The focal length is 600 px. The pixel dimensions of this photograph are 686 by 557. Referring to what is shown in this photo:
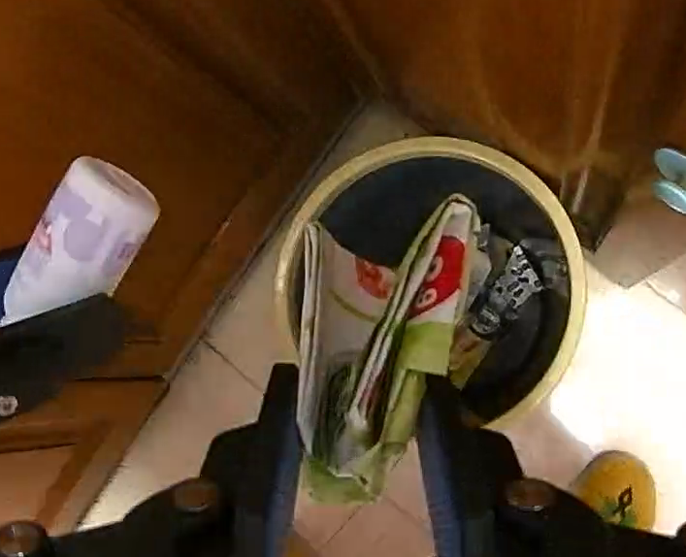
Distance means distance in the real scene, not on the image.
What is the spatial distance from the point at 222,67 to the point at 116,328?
0.369 metres

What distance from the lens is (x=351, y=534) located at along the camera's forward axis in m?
0.659

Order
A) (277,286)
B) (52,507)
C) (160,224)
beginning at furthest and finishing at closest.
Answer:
(52,507) → (160,224) → (277,286)

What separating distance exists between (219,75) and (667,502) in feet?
2.046

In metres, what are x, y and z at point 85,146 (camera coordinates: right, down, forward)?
(-0.186, -0.092, 0.391)

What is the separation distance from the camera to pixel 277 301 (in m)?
0.464

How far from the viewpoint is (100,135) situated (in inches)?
15.60

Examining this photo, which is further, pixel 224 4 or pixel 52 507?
pixel 52 507

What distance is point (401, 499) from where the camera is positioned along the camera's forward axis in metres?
0.647

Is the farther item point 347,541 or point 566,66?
point 347,541

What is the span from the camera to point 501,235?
0.614 meters

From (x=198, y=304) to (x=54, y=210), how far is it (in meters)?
0.536

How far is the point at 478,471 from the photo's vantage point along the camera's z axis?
9.2cm

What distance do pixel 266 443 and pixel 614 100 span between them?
0.218 metres

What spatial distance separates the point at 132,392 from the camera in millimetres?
657

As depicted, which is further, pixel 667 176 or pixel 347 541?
pixel 347 541

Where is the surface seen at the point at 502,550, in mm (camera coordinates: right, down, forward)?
(22, 39, 77)

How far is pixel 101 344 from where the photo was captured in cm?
13.7

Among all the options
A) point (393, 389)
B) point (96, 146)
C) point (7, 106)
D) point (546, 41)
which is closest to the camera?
point (393, 389)

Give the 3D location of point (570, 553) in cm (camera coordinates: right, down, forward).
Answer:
(3.0, 3.7, 6.9)

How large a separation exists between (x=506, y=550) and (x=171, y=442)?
28.59 inches

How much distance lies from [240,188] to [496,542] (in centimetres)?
54.7

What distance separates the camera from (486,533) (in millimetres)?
77
